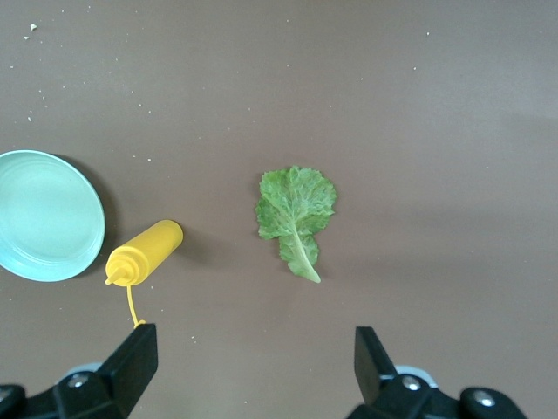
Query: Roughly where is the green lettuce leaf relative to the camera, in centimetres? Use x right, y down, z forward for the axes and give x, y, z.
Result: 1.7, -0.3, 48.3
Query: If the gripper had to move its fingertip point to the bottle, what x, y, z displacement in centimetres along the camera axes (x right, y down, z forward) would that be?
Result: -15.2, -0.4, 20.6
